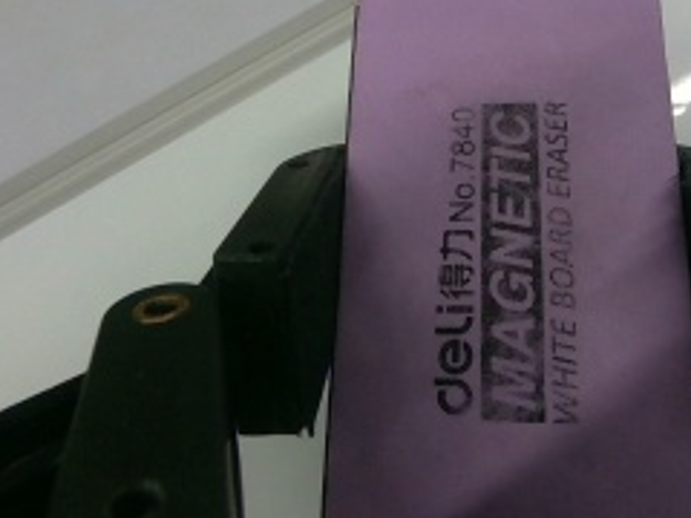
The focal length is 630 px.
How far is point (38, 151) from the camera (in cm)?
20.2
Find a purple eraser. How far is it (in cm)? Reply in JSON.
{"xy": [516, 378], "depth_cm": 7.4}
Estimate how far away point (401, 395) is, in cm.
7.5
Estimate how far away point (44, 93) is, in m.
0.212
